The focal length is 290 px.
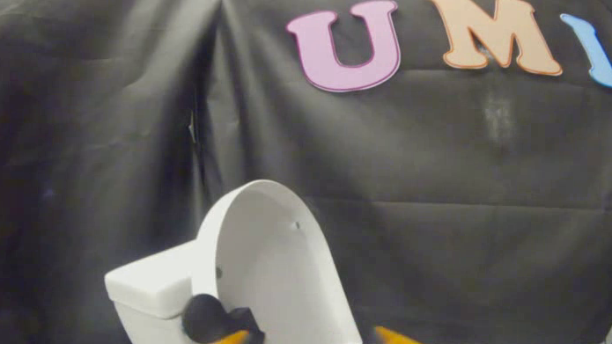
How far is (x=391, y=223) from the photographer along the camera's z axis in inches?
28.52

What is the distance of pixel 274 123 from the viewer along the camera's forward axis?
0.854 metres

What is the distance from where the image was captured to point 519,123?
59.8cm

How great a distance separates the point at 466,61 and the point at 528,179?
39.0 centimetres

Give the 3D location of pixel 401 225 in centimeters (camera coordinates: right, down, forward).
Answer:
(24.9, 15.5, 71.4)

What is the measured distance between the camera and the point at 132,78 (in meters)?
0.602

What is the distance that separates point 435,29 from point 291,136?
560mm

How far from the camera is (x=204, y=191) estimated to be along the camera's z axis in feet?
2.472

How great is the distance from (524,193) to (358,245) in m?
0.487

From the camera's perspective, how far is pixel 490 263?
0.614 m

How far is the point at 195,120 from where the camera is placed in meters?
0.783

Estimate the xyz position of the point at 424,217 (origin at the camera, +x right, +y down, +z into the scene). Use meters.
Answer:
(0.306, 0.126, 0.691)

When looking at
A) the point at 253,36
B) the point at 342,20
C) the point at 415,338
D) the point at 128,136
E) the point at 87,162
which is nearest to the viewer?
the point at 87,162

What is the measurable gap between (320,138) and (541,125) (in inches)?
24.47

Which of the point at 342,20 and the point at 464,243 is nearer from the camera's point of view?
the point at 464,243

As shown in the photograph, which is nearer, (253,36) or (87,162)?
(87,162)

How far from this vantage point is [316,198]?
2.650 ft

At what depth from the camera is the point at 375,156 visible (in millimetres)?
747

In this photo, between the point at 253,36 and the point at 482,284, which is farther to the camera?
the point at 253,36

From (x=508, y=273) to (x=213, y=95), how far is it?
3.280 ft

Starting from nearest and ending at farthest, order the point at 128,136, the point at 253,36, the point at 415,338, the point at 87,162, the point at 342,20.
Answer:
the point at 87,162 < the point at 128,136 < the point at 415,338 < the point at 342,20 < the point at 253,36

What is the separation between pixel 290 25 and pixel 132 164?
26.17 inches

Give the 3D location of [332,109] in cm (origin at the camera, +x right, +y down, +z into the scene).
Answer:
(7.2, -20.4, 79.5)
